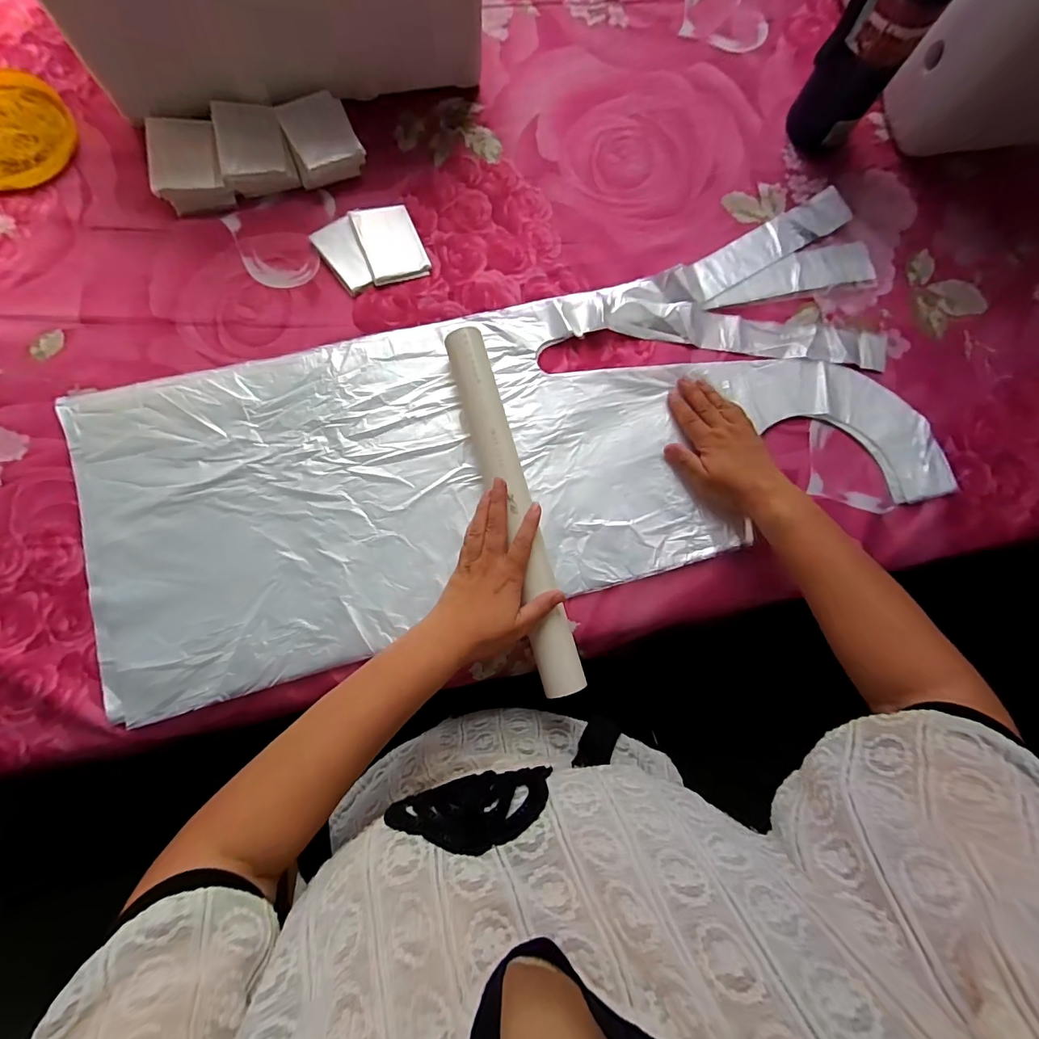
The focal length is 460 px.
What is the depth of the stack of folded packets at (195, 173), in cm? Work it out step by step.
Edges: (185, 118), (185, 216)
Physical size ≈ 10.3 cm
Size in the image = 216 - 118 = 98 px
Depth = focal length × physical size / size in the image = 460 × 10.3 / 98 = 48.3 cm
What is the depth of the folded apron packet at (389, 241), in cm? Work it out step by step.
Edges: (378, 208), (404, 281)
Physical size ≈ 8.5 cm
Size in the image = √((404 - 378)² + (281 - 208)²) = 77 px
Depth = focal length × physical size / size in the image = 460 × 8.5 / 77 = 50.8 cm
